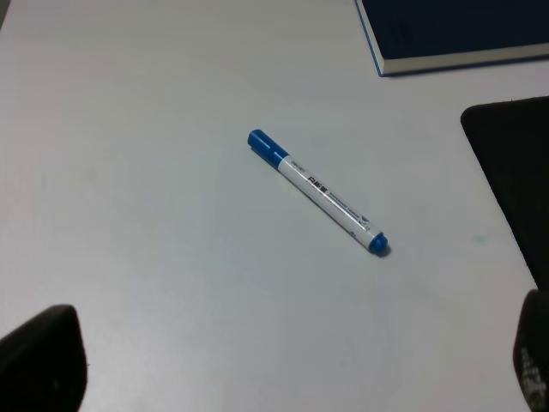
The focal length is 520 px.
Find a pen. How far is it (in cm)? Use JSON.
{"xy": [318, 190], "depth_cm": 38.4}
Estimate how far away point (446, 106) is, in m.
0.451
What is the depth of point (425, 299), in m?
0.356
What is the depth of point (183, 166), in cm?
41.1
